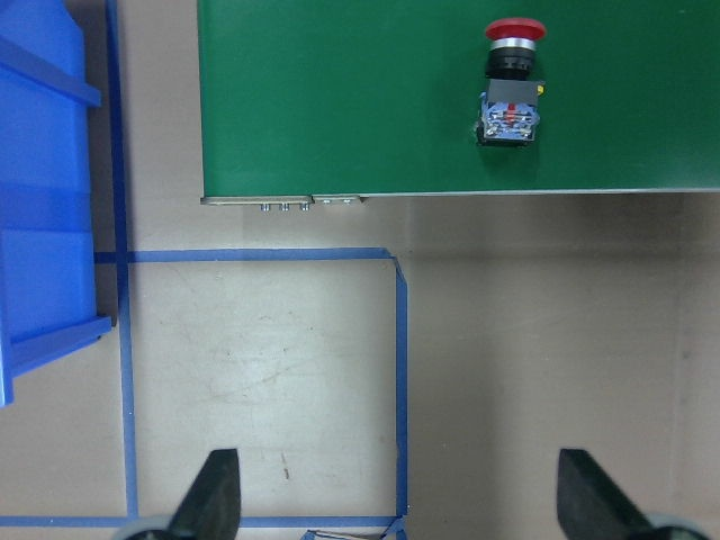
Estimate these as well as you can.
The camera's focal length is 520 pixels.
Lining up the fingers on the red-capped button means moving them 8.6 cm to the right and 19.6 cm up.
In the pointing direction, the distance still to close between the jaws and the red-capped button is 20.5 cm.
